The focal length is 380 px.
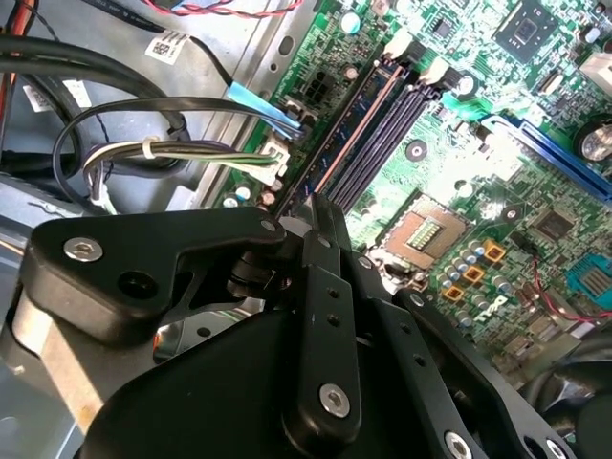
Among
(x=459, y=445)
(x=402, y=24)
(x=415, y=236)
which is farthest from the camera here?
(x=415, y=236)

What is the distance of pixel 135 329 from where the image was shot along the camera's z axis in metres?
0.065

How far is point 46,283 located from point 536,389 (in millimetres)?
261

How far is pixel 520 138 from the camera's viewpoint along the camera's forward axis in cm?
19.1

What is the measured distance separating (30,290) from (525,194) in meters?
0.238

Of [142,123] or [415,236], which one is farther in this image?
[415,236]

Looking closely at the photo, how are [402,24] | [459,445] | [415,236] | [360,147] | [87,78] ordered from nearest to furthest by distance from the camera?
[459,445] < [87,78] < [402,24] < [360,147] < [415,236]

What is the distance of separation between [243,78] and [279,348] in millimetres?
157

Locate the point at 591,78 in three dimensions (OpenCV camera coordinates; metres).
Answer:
(0.143, -0.075, 0.187)

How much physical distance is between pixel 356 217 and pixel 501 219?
89 mm

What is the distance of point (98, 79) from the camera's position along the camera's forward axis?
5.82 inches

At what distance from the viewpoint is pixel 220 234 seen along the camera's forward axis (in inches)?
3.71

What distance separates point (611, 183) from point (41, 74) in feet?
0.919

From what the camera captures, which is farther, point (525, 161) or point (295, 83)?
point (525, 161)

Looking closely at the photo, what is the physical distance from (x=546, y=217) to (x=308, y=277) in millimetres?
199

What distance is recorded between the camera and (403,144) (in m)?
0.203

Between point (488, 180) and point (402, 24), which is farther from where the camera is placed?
point (488, 180)

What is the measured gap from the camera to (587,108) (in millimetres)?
196

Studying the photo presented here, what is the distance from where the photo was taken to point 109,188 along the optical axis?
8.67 inches

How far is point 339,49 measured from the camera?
17.7 centimetres

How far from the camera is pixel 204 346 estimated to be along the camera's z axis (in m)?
0.071

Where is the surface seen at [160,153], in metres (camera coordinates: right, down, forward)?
(-0.055, -0.029, 0.143)

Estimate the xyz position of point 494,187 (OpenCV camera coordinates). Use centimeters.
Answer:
(11.0, -2.4, 21.8)
